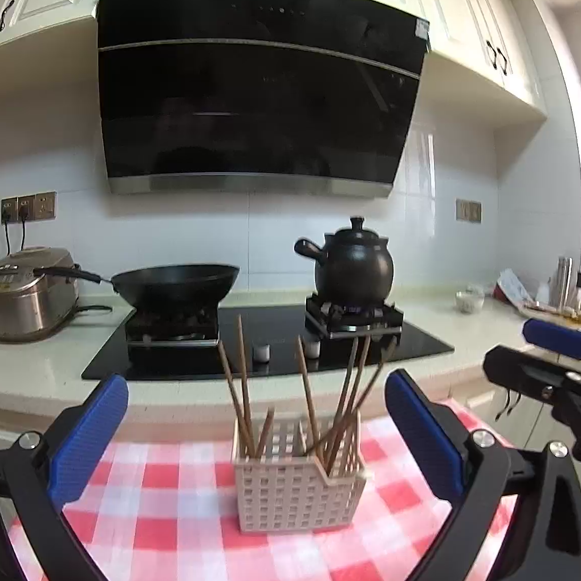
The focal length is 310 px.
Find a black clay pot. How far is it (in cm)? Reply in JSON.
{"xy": [354, 262], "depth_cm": 72.0}
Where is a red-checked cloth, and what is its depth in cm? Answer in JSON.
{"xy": [155, 516], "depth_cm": 32.1}
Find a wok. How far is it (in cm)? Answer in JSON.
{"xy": [188, 285], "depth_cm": 61.1}
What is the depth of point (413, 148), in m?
1.049
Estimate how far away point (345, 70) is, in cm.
68.0
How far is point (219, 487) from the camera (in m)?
0.388
